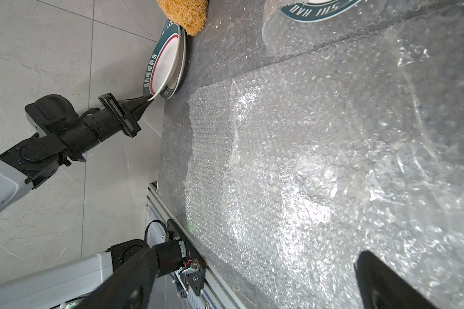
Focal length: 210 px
Question: If the gripper moves 2 inches in the direction it points, is it still short of the bubble wrap sheet seen at (384, 145), or not?
Answer: yep

Question: need to line the fingers up with the bubble wrap sheet seen at (384, 145), which way, left or right?
Answer: right

